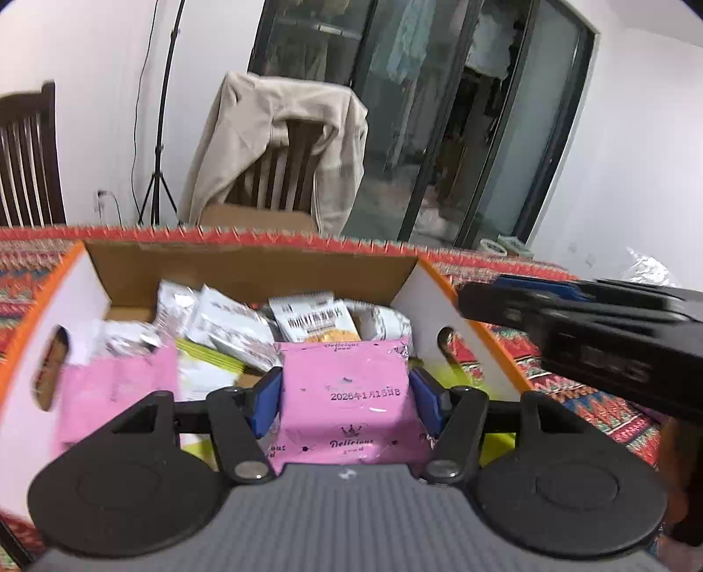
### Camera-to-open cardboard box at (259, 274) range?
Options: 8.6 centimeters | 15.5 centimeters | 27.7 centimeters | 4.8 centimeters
27.7 centimeters

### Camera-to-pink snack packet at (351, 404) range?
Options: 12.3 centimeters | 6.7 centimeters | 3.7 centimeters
12.3 centimeters

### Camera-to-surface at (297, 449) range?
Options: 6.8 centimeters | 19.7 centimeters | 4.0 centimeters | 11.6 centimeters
11.6 centimeters

